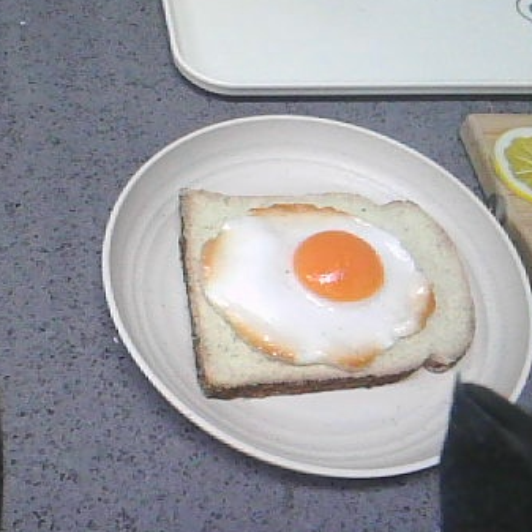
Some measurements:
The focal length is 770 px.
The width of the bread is 133 mm.
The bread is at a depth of 323 mm.
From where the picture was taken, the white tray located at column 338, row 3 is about 520 mm away.
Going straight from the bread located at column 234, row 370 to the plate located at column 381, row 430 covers 69 mm.
